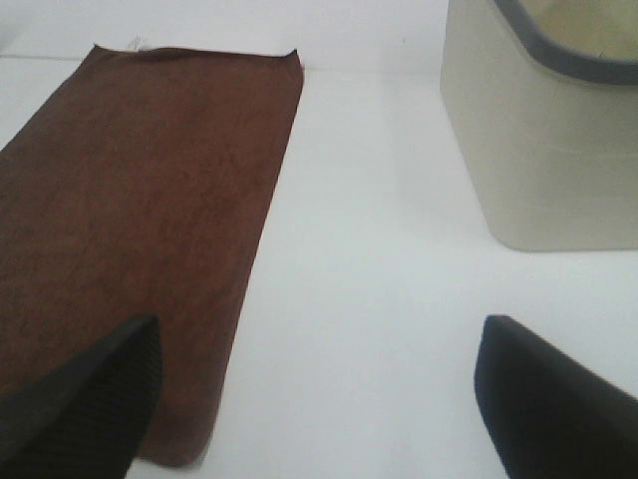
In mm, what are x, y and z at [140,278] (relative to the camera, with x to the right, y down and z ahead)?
(-157, 50, 438)

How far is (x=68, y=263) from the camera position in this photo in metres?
0.451

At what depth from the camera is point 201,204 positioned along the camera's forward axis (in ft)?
1.667

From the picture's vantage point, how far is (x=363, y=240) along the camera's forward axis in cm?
47.8

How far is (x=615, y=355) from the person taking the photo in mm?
392

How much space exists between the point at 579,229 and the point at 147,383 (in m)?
0.430

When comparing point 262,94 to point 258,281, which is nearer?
point 258,281

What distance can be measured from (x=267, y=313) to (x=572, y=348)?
244mm

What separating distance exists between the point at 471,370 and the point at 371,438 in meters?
0.095

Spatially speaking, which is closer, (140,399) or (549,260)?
(140,399)

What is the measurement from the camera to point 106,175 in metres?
0.538

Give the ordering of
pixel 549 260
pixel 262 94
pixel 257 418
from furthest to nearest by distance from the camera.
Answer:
pixel 262 94 > pixel 549 260 > pixel 257 418

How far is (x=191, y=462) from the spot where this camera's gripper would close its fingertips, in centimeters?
26.3

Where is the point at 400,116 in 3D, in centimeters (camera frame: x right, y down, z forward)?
(10.1, -13.2, 62.2)

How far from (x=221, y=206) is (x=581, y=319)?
343mm

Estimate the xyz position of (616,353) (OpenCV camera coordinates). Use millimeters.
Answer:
(232, 103, 393)

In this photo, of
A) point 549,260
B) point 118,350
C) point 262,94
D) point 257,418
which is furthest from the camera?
point 262,94

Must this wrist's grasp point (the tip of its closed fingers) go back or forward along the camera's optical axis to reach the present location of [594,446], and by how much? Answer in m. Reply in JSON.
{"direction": "back", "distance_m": 0.045}

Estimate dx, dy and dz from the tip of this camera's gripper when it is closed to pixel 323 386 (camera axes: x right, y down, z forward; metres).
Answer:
(0.003, 0.091, 0.250)

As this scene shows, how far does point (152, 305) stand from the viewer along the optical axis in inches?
16.48

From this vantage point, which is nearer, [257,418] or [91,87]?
[257,418]

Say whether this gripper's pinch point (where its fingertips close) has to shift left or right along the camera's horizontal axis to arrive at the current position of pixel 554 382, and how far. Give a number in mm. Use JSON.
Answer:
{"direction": "right", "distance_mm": 41}

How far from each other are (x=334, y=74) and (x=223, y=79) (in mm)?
149

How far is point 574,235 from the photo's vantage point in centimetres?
45.1

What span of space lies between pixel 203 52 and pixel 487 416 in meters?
0.692

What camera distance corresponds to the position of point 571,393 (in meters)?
0.083

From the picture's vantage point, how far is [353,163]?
562 millimetres
